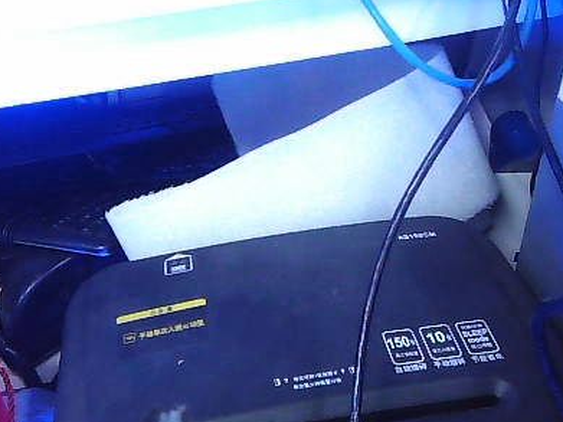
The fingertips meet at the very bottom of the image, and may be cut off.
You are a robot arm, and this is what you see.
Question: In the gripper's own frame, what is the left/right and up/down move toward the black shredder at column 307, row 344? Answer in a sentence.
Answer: It's 5.6 cm right and 25.5 cm down in the gripper's frame.

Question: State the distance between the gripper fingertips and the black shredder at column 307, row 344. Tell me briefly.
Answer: Estimated at 35.8 cm.

